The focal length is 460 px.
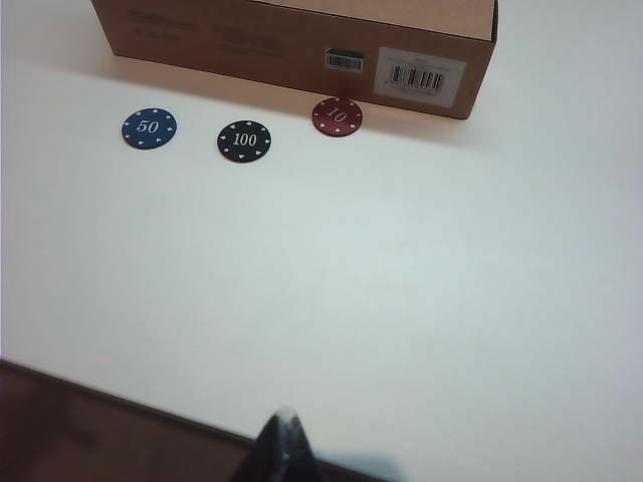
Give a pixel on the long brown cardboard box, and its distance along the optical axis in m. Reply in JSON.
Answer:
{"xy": [292, 45], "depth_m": 0.329}

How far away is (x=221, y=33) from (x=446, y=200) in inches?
7.95

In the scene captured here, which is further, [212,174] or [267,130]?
[267,130]

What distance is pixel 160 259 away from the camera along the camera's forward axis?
282 mm

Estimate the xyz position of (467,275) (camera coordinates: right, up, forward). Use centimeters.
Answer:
(8.6, -2.2, 28.2)

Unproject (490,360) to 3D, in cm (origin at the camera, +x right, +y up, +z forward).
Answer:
(9.1, -6.8, 25.5)

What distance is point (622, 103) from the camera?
36.0 centimetres

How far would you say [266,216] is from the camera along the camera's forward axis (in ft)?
0.986

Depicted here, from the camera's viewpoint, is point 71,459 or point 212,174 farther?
point 212,174

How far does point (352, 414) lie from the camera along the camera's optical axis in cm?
23.9

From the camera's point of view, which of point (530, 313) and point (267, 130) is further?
point (267, 130)

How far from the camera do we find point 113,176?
0.314 metres

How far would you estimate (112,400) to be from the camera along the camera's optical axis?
9.45 inches

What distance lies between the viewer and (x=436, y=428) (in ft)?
0.776

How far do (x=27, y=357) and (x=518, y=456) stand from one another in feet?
0.867

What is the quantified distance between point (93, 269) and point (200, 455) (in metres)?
0.129

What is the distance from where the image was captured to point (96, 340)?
0.840 ft

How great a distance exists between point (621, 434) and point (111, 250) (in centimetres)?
30.6
